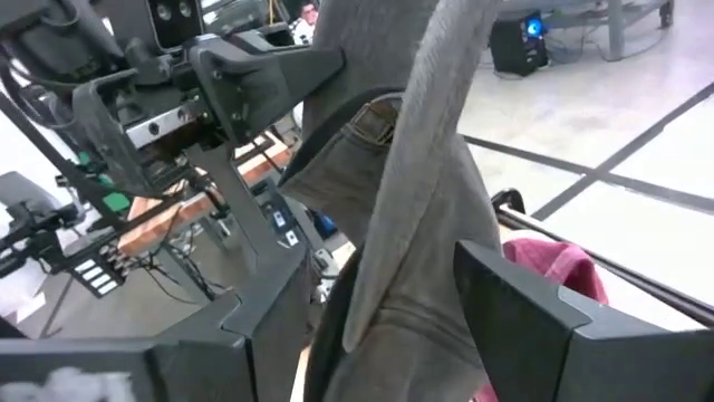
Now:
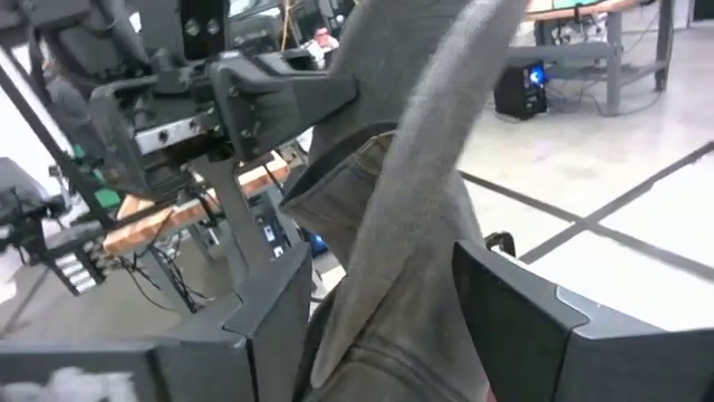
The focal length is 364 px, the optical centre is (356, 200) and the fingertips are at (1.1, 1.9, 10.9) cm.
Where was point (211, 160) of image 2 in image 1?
[204, 148]
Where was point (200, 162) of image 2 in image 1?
[193, 151]
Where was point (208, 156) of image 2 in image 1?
[200, 145]
